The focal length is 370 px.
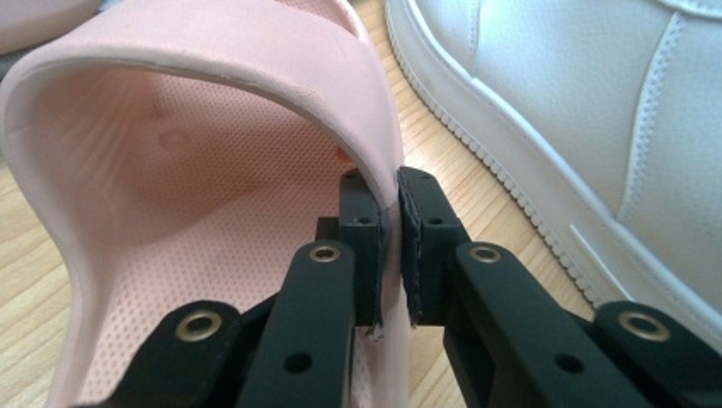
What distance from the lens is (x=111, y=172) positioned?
96mm

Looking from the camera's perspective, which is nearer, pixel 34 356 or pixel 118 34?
pixel 118 34

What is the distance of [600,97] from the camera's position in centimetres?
12.5

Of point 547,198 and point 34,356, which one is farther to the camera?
point 547,198

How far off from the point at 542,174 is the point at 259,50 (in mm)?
125

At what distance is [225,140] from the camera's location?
122mm

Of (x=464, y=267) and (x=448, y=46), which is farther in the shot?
(x=448, y=46)

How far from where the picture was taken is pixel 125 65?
6.3cm

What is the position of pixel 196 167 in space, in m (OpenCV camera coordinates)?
(-0.052, -0.012, 0.117)

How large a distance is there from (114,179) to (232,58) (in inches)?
2.23

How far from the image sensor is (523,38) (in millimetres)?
146

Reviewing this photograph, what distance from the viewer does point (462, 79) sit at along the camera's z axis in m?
0.167

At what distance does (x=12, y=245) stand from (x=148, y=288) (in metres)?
0.072

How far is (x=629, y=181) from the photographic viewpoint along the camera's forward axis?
0.400 feet

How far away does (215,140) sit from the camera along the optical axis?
12.1 centimetres

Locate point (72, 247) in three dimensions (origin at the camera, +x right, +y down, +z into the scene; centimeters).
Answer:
(-7.0, 1.1, 8.9)

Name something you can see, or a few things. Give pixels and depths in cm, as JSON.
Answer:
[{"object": "pink slipper", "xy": [196, 128], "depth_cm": 11.9}]

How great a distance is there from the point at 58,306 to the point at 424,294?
0.407ft
